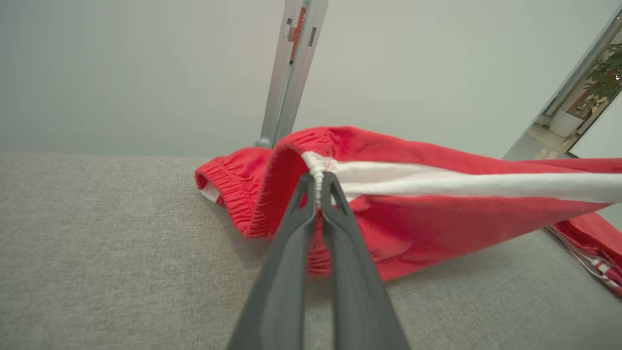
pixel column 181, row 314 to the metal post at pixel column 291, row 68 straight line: 47.9 centimeters
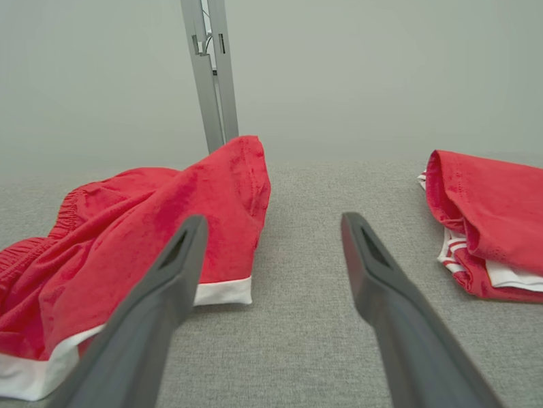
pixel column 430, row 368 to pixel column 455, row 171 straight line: 28.3 centimeters
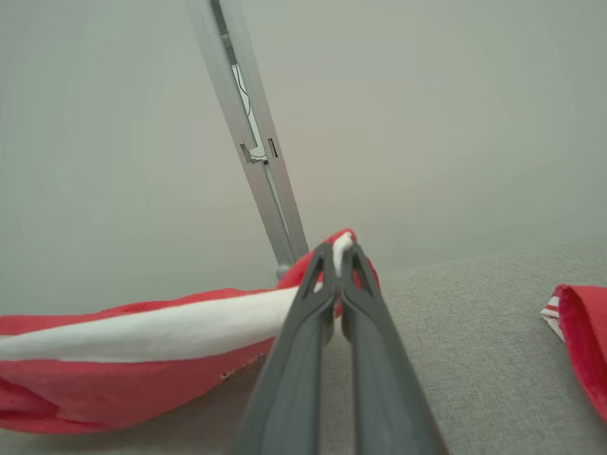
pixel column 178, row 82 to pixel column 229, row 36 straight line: 11.8 centimeters
